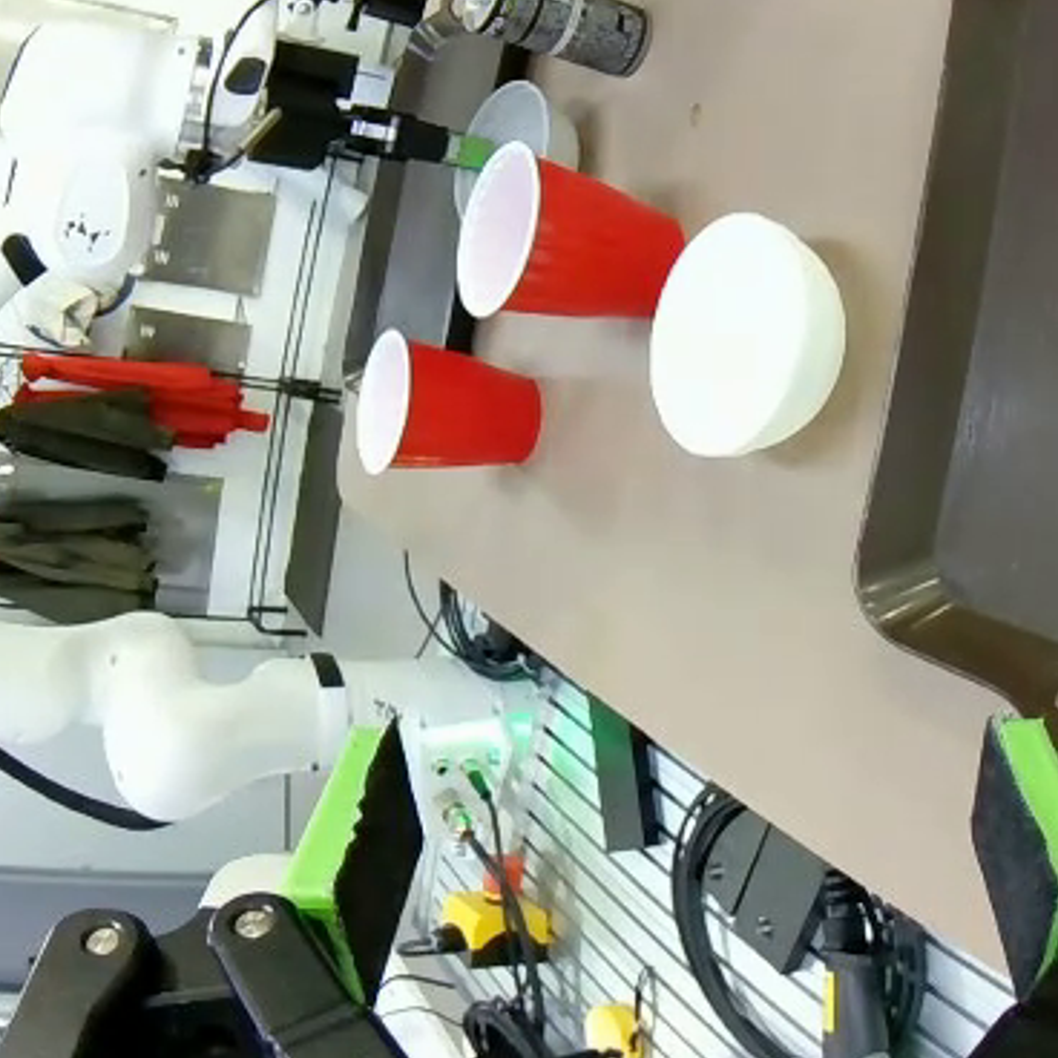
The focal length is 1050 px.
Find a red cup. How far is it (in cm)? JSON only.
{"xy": [556, 240], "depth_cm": 52.7}
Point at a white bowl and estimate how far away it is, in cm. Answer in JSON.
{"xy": [746, 352], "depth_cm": 45.2}
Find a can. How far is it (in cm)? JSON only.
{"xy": [547, 15], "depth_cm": 61.0}
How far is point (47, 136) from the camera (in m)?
0.561
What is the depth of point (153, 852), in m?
3.855
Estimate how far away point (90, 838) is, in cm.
370.0
